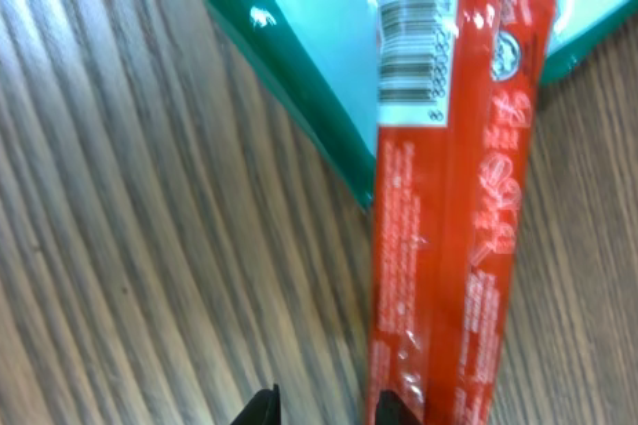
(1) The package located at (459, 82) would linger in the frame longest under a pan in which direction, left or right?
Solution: right
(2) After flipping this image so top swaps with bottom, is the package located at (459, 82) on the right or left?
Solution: right
